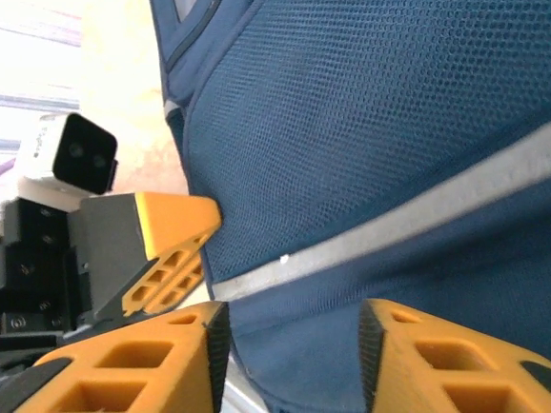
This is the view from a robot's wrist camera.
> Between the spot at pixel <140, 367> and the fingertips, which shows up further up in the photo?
the fingertips
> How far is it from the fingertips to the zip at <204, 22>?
18.3 centimeters
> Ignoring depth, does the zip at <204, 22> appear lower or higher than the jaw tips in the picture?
higher
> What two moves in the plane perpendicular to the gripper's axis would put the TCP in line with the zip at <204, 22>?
left by 5.4 centimeters, up by 5.8 centimeters
